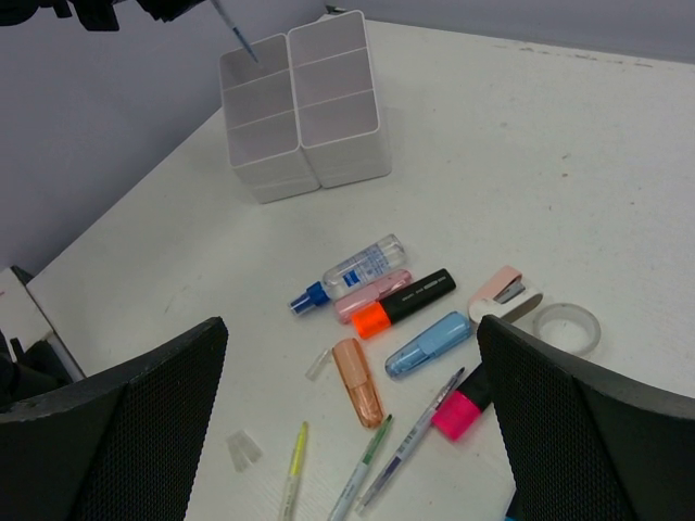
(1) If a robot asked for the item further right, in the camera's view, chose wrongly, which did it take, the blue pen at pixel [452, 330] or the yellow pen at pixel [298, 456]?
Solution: The yellow pen
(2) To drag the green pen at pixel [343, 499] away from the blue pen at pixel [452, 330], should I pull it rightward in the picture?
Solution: No
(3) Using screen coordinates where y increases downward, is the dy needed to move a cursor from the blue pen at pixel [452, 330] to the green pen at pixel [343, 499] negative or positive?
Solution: Positive
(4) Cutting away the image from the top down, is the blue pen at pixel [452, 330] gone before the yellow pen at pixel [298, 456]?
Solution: Yes
